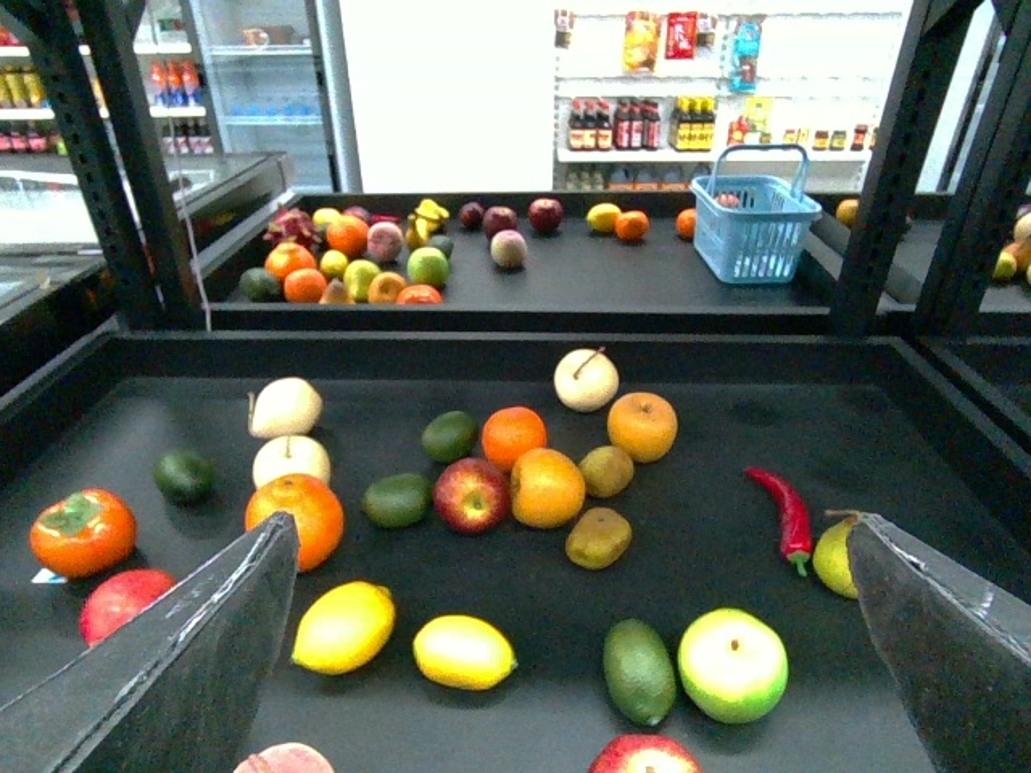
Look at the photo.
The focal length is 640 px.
### An instruction says 'move ___ from the lemon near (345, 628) to reach the green oval fruit near (638, 664)' in the camera's view. Which word would make it wrong, left or right?
left

### If this photo were rotated 90 degrees clockwise, would the green oval fruit near (638, 664) be below or above the lemon?
below

### If the camera panned left, would the red chili near (796, 532)'s distance from the centre of the view grow?
yes

### If this photo were flipped top-to-bottom, on which side of centre would the green-yellow apple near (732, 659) be: right or left?
right

